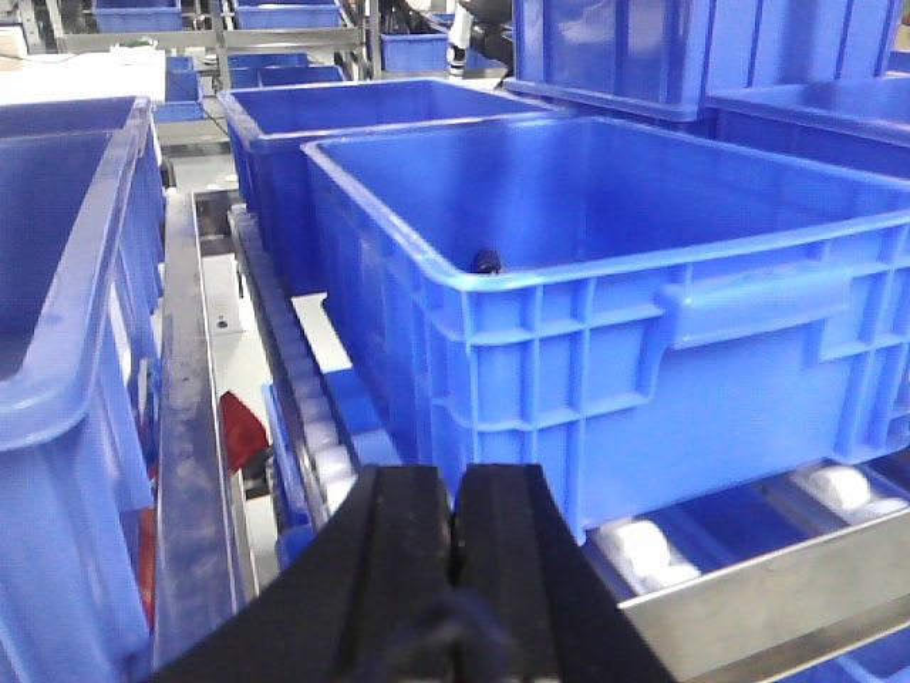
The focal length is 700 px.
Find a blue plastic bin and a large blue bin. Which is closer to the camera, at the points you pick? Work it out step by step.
Blue plastic bin: at (646, 57), depth ≈ 83.0 cm
Large blue bin: at (690, 330), depth ≈ 33.1 cm
Comparison: 33.1 < 83.0
Answer: large blue bin
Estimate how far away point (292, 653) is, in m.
0.068
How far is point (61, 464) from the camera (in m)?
0.231
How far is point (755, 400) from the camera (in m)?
0.388
